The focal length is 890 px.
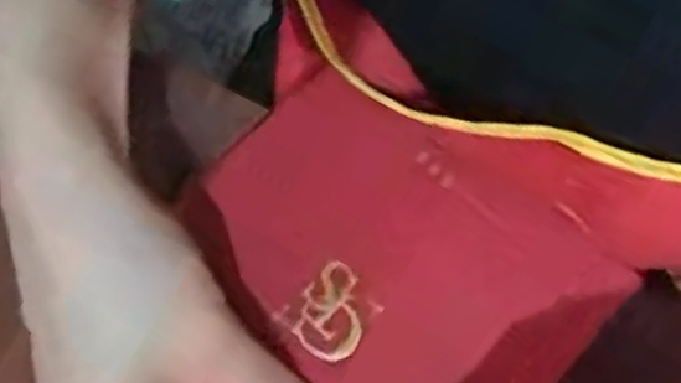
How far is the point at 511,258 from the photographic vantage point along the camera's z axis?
0.313m

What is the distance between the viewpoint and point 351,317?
0.993ft

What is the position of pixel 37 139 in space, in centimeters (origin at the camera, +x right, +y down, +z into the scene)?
(-8.6, -1.5, 25.2)

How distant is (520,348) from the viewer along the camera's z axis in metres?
0.305

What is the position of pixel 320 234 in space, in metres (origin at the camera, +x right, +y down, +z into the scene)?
(-0.007, 0.016, 0.332)

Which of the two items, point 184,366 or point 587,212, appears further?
point 587,212

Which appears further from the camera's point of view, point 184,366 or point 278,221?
point 278,221

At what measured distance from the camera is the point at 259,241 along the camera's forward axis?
333mm

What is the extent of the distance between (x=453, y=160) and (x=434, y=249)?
0.033 m

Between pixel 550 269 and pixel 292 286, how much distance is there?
93 mm

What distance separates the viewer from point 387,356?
311mm

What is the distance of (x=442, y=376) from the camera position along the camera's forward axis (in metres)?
0.306

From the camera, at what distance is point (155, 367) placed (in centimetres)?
25.4

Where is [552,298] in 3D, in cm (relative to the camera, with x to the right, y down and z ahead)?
(7.2, 3.6, 30.6)

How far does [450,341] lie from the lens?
0.310 m

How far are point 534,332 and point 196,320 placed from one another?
117 mm

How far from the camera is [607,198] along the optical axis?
305mm

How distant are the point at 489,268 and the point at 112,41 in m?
0.149

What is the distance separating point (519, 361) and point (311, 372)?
7.0 cm

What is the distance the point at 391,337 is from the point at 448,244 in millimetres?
39
